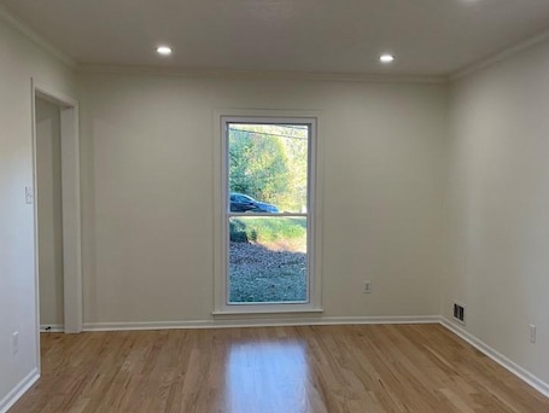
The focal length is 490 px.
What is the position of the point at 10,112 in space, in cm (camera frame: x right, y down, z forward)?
(-166, -59, 322)

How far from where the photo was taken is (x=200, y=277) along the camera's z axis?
4.78m

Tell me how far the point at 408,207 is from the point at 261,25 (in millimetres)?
2484

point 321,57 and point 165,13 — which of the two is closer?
point 165,13

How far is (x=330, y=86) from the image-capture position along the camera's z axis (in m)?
4.80

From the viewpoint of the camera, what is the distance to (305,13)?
9.97 feet

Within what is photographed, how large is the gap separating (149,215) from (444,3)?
10.3 ft

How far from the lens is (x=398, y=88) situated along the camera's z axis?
4853mm

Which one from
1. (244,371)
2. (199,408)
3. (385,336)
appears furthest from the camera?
(385,336)

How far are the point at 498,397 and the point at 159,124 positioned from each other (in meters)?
3.63

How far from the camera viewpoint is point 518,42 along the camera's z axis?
3533mm

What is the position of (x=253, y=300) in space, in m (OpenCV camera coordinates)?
(-0.20, 0.95, 4.96)

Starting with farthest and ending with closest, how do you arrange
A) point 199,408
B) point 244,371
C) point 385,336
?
point 385,336
point 244,371
point 199,408

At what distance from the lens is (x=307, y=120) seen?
190 inches

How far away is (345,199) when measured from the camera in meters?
4.87

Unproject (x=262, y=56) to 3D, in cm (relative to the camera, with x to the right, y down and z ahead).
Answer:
(-9, -122, 406)

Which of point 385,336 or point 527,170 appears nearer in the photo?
point 527,170

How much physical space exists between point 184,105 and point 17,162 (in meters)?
1.75

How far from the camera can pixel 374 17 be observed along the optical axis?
3089 millimetres

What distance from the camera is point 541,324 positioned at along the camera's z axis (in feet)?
10.7

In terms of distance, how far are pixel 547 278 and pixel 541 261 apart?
13cm

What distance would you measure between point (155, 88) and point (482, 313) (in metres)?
3.58

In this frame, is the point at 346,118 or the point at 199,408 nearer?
the point at 199,408
